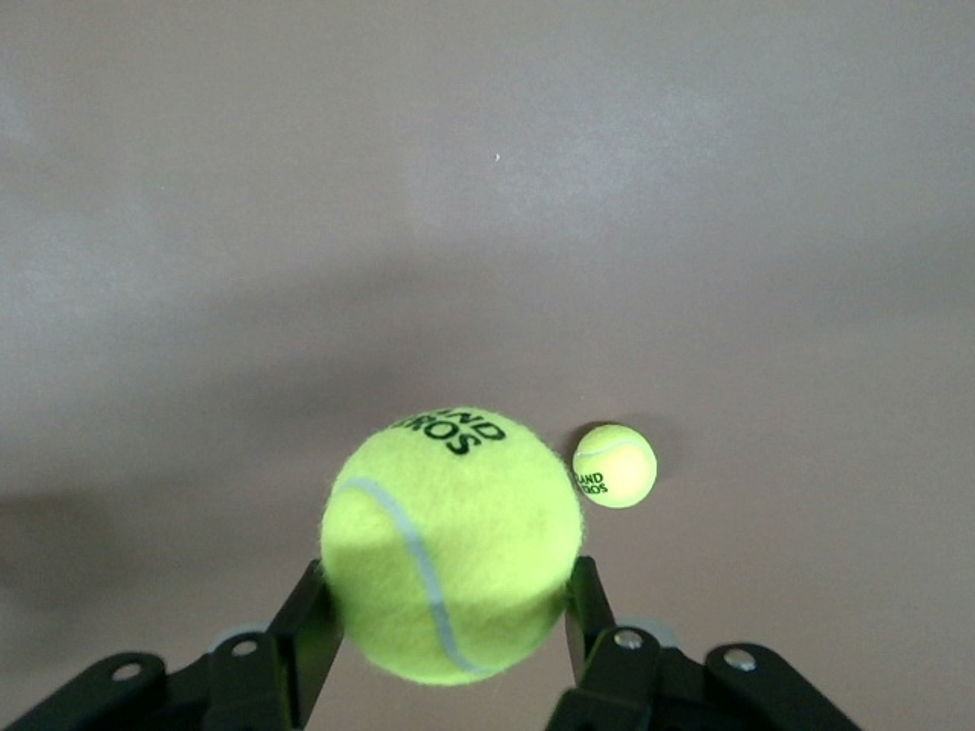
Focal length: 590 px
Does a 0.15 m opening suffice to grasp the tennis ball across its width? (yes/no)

yes

